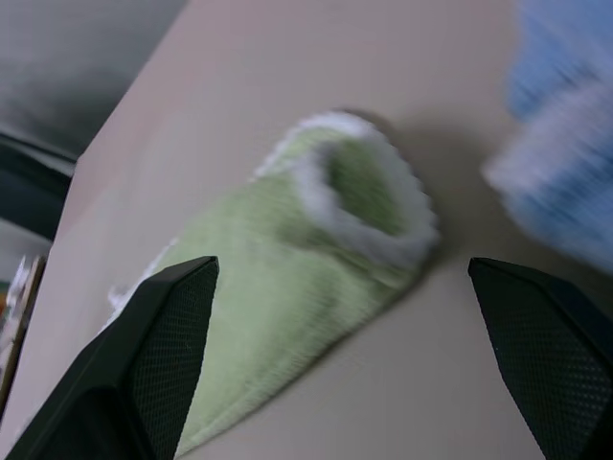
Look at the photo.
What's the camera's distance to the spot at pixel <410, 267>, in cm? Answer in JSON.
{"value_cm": 11.7}
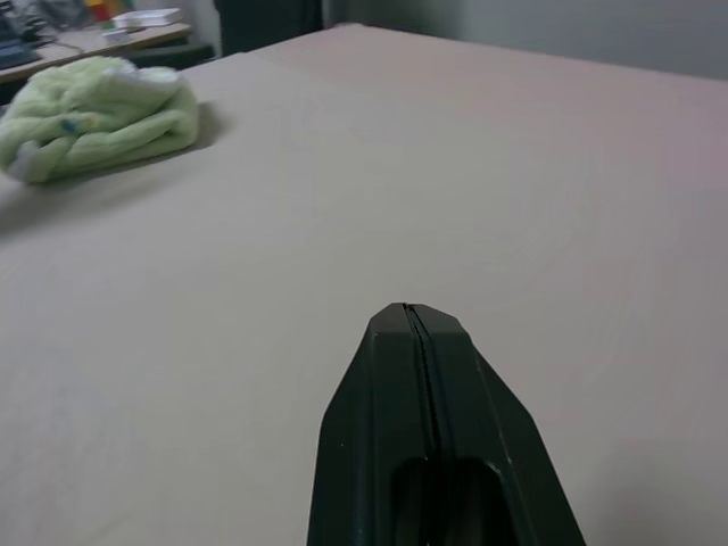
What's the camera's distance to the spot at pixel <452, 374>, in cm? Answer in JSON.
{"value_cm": 6.9}
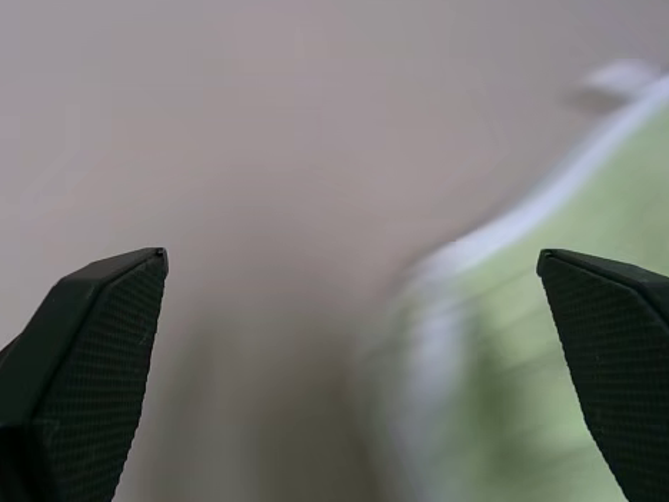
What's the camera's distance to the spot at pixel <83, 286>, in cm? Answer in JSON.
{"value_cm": 7.4}
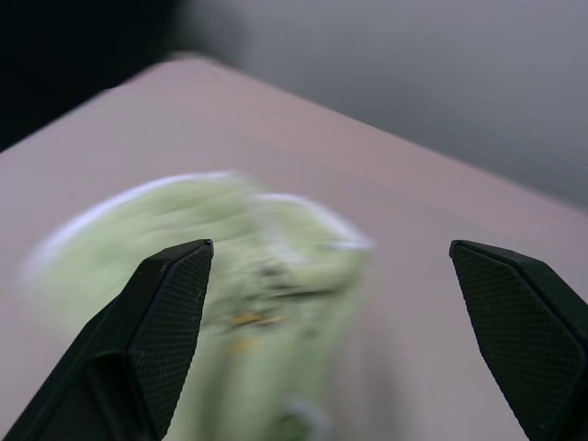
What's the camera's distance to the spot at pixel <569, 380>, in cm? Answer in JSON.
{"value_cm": 6.0}
